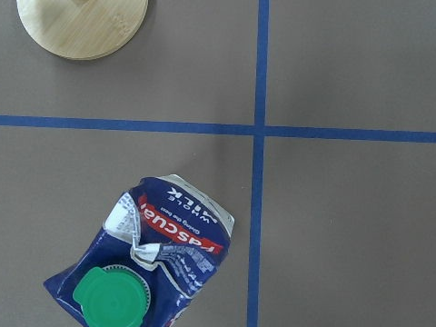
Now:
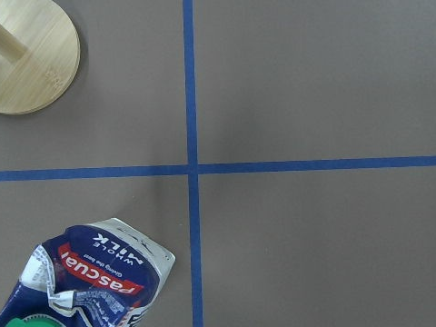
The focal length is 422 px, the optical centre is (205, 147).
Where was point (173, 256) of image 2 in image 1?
[232, 219]
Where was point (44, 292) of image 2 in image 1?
[127, 243]
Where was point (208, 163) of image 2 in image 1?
[276, 126]
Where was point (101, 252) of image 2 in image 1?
[177, 206]
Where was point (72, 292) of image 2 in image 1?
[158, 245]
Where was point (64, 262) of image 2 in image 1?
[142, 214]
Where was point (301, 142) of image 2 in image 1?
[378, 109]
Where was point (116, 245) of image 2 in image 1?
[190, 201]
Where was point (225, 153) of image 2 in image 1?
[295, 116]
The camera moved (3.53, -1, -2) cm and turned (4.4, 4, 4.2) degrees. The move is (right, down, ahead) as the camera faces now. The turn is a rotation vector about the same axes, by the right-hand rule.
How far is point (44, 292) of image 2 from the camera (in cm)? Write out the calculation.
In image 1: (127, 243)
Lens distortion: small
With the camera's turn undone = (127, 243) rotated by (-4.4, -4, -4.2) degrees = (103, 286)
Shift in x = 103 − 44 = 59 px
Pixels from centre = 103 − 205 = -102 px
Depth = (focal length × move right − pixels from centre × move ahead) ÷ shift = (422 × 3.53 − (-102) × (-2)) ÷ 59 = (1489.66 − 204) ÷ 59 = 1285.66 ÷ 59 = 21.8 cm
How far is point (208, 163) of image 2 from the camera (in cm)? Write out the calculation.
In image 1: (276, 126)
Lens distortion: small
With the camera's turn undone = (276, 126) rotated by (-4.4, -4, -4.2) degrees = (245, 154)
Shift in x = 245 − 208 = 37 px
Pixels from centre = 245 − 205 = 40 px
Depth = (focal length × move right − pixels from centre × move ahead) ÷ shift = (422 × 3.53 − 40 × (-2)) ÷ 37 = (1489.66 − (-80)) ÷ 37 = 1569.66 ÷ 37 = 42.4 cm
